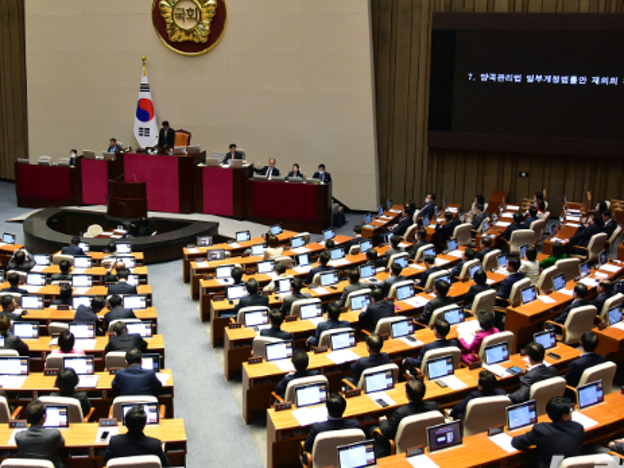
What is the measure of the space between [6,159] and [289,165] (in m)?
8.78

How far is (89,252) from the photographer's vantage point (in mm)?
12362

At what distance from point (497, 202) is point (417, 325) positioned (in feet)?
26.5

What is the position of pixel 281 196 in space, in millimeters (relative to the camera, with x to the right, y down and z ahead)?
(-678, -820, 15322)

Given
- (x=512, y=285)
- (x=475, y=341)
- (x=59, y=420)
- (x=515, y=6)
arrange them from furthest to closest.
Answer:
(x=515, y=6) → (x=512, y=285) → (x=475, y=341) → (x=59, y=420)

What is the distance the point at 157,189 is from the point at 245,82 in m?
3.65

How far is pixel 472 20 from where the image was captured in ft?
52.1

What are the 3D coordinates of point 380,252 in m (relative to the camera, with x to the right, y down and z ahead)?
(1.18, 0.32, 12.34)

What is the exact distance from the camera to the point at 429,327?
28.1 feet

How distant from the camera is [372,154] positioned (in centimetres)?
1686

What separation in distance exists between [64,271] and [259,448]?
4.88m

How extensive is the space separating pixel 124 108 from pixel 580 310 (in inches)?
522

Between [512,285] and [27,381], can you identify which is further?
[512,285]

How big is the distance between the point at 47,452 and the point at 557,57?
13668 mm

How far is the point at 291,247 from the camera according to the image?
41.0 feet

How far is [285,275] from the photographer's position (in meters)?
10.5

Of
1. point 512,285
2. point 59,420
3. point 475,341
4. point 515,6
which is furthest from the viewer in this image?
point 515,6

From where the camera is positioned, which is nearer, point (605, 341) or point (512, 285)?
point (605, 341)

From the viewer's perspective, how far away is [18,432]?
5.46 m

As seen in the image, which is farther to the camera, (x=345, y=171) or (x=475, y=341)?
(x=345, y=171)

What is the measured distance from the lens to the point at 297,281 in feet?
30.1

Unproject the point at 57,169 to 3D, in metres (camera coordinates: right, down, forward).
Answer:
(-6.12, -1.56, 16.65)

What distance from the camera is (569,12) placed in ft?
50.7
